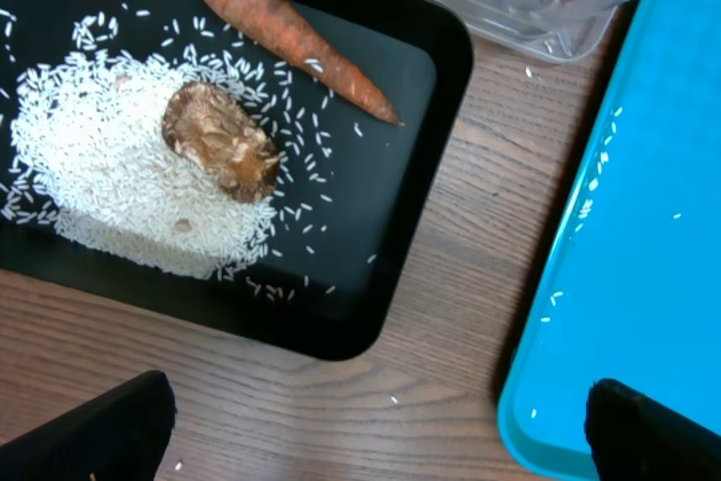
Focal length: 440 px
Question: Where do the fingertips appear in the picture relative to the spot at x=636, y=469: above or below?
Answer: above

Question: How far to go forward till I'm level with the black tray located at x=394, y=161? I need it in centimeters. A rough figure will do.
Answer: 18 cm

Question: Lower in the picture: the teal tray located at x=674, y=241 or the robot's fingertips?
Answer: the robot's fingertips

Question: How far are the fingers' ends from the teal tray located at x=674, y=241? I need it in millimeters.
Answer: 263 mm

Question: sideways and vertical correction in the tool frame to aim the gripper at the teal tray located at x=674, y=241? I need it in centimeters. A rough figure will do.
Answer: 19 cm to the right, then 5 cm down

